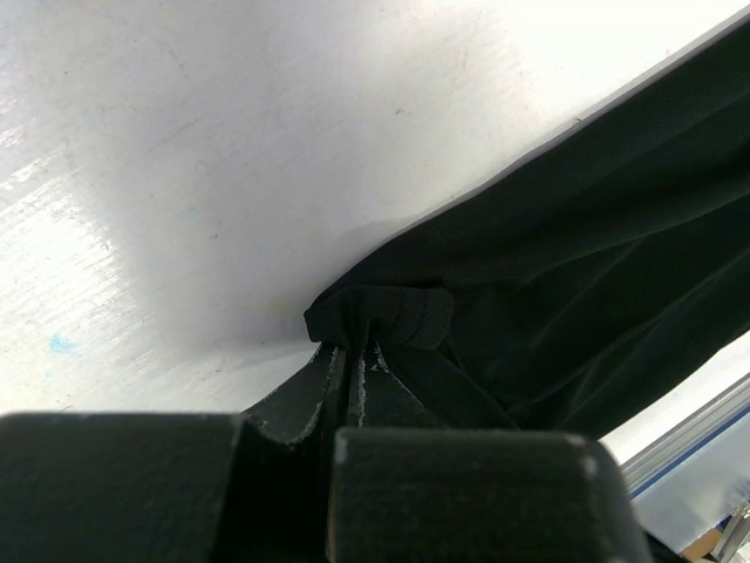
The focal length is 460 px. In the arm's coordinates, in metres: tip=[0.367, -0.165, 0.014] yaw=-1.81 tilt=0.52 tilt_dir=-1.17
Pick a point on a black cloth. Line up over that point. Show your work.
Black cloth: at (560, 298)
Going straight down, the gripper lands at: (349, 330)
Error right in the picture ~ 0.086 m
Error up in the picture ~ -0.006 m, after correcting for the viewing angle (in raw pixels, the point is above the landing spot)
Picture right, in the arm's axes = (cos(yaw), sin(yaw)) = (cos(-1.81), sin(-1.81)) = (-0.237, -0.972)
Picture up, in the arm's axes = (-sin(yaw), cos(yaw)) = (0.972, -0.237)
Move = error right * picture right + error up * picture up = 0.086 * (-0.237, -0.972) + (-0.006) * (0.972, -0.237) = (-0.026, -0.082) m
New position = tip + move = (0.367, -0.165) + (-0.026, -0.082) = (0.341, -0.247) m
Length of the move = sqrt((-0.026)**2 + (-0.082)**2) = 0.086 m
Lined up to begin with (within 0.02 m)? 0.086 >= 0.02, so no
